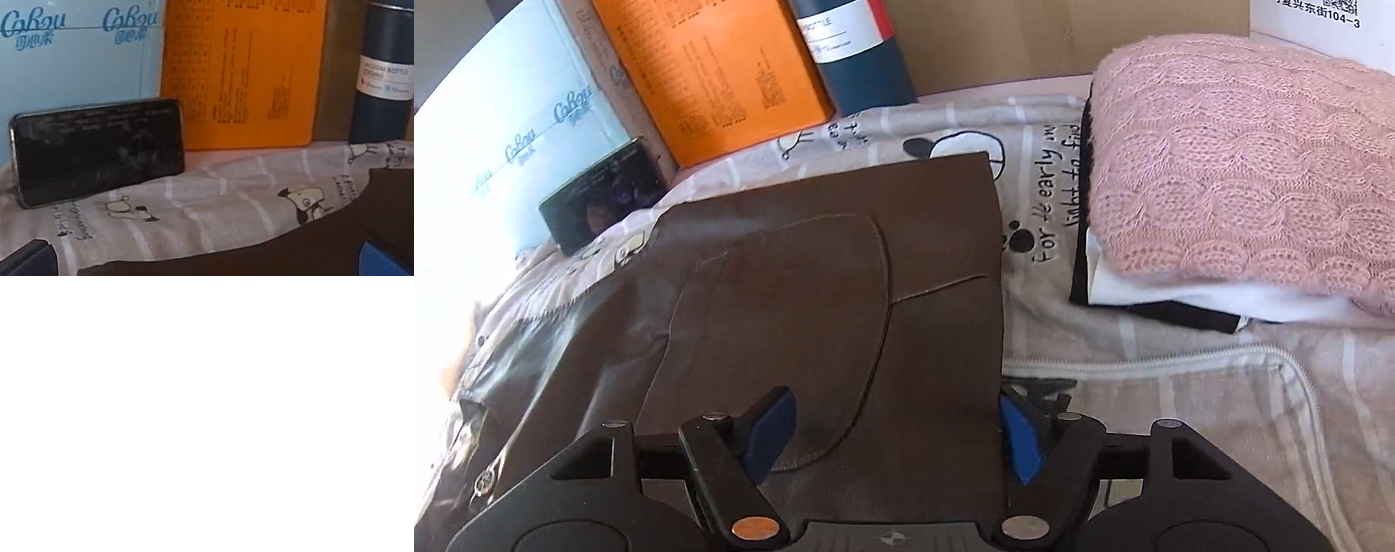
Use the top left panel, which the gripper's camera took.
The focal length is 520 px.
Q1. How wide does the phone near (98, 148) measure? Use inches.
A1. 2.7 in.

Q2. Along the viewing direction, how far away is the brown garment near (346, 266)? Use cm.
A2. 29.6 cm.

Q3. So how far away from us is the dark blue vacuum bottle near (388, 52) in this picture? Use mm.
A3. 503 mm.

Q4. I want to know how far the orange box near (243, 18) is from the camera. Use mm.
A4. 502 mm.

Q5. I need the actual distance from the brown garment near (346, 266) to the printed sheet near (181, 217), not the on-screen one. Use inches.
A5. 4.8 in.

